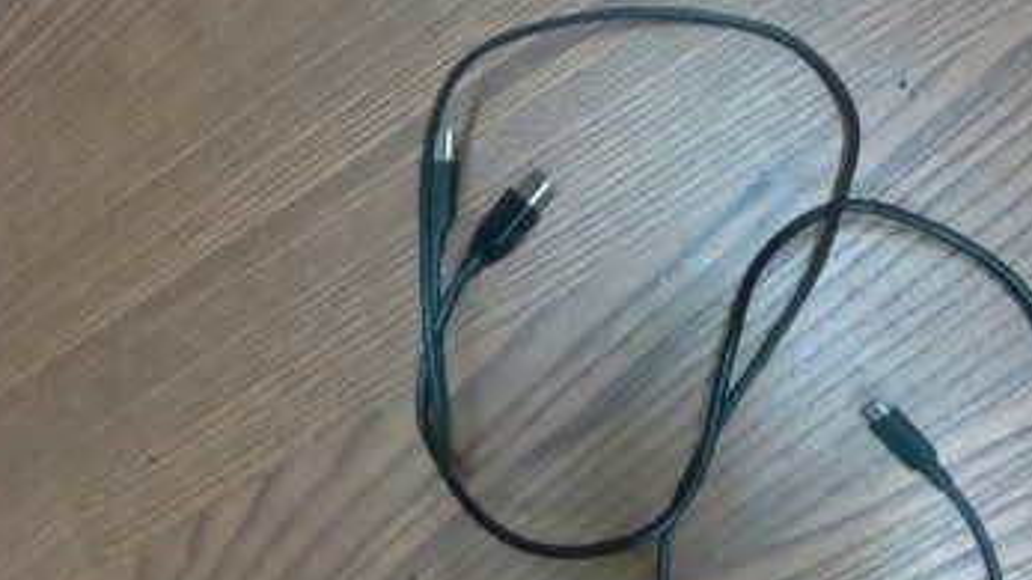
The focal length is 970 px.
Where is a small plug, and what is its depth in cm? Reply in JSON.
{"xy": [510, 218], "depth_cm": 37.6}
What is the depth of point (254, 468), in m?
0.392
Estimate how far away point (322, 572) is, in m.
0.385
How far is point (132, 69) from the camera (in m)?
0.412
